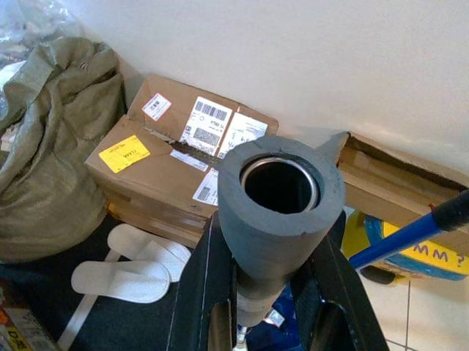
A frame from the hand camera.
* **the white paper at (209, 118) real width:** 9.3 centimetres
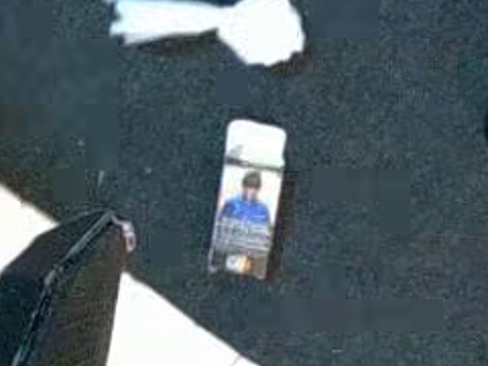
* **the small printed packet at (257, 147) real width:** 4.8 centimetres
